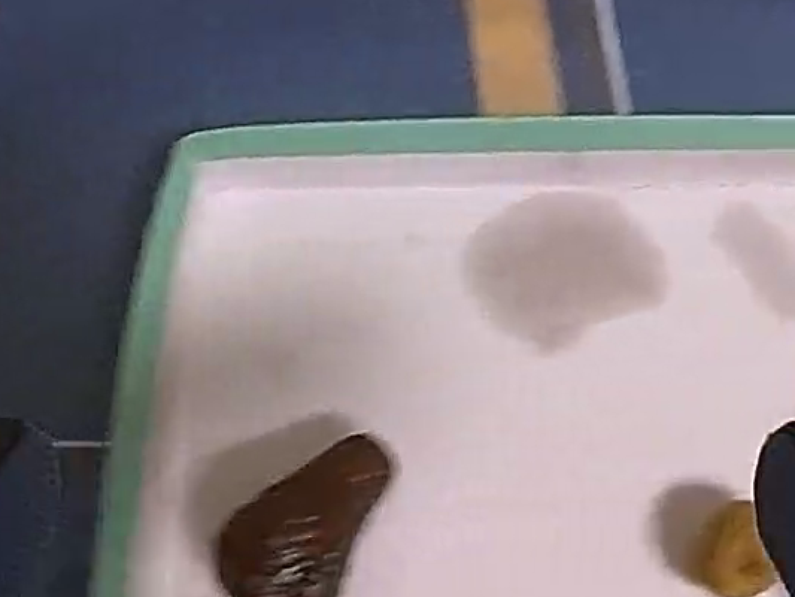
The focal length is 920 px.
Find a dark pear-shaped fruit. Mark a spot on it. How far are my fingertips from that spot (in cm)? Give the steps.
Where the fingertips would meet: pixel (407, 428), depth ≈ 12.9 cm
Dark pear-shaped fruit: pixel (302, 530), depth ≈ 20.6 cm
Ahead = object depth − fingertip depth = 20.6 − 12.9 = 7.7 cm
Right of the fingertips ≈ -2.4 cm
Down from the fingertips ≈ 4.8 cm
Distance = √(ahead² + right² + down²) = √(7.7² + (-2.4)² + 4.8²) = 9.4 cm
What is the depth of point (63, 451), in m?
0.249
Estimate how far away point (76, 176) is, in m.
0.296
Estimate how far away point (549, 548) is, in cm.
22.3
